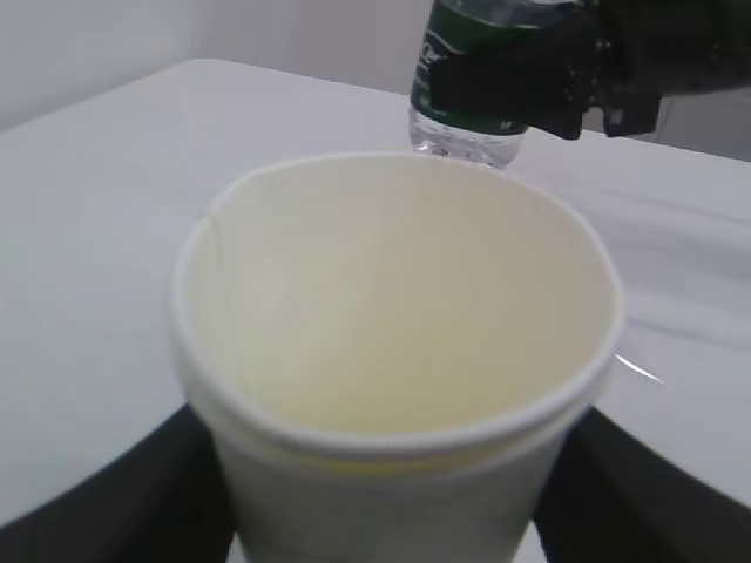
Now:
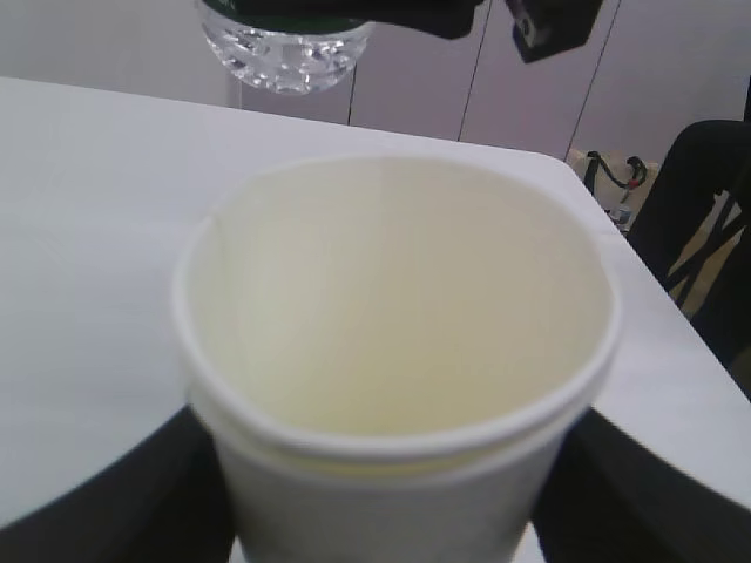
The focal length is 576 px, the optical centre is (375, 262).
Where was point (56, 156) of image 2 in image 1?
[352, 135]
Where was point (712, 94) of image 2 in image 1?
out of view
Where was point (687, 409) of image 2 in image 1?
out of view
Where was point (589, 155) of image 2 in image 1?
out of view
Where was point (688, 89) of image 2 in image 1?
out of view
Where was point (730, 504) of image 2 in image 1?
on the gripper
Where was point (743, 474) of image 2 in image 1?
out of view
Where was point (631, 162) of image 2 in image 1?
out of view
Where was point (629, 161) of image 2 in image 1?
out of view
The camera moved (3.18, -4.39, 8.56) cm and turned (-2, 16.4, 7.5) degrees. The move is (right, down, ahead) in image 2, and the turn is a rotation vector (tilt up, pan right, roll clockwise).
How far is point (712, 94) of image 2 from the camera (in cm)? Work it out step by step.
Same point in image 1: out of view, so can't triangulate
Depth ≈ 207.6 cm
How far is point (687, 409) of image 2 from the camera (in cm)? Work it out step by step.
Same point in image 1: out of view, so can't triangulate
Depth ≈ 25.6 cm
